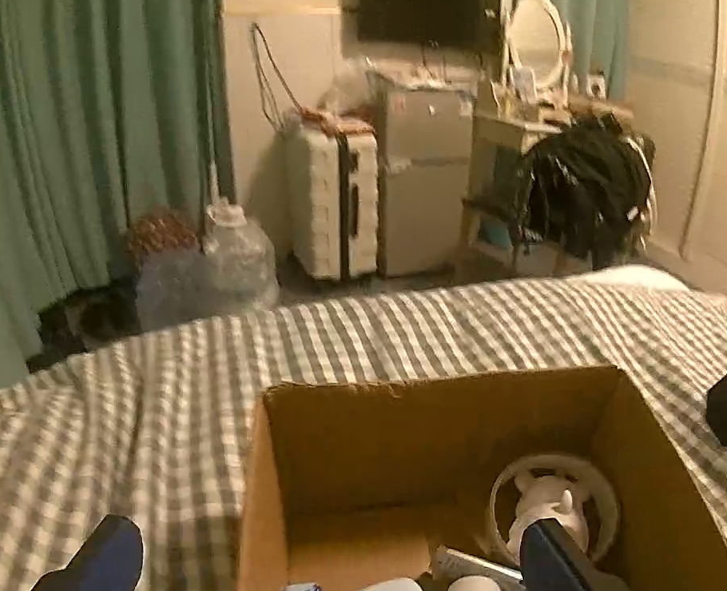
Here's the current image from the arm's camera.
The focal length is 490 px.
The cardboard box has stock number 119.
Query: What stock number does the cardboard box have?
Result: 119
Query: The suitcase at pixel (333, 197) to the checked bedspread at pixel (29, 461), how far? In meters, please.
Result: roughly 1.64 meters
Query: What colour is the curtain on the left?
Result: Green
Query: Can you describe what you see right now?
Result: I see an open cardboard box with a few white items in it on a checked bedspread, in a bedroom with curtains, a white suitcase, a small grey fridge, a dressing table with a mirror, and a chair with dark clothing on it.
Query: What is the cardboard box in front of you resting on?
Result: A bed with a checked cover
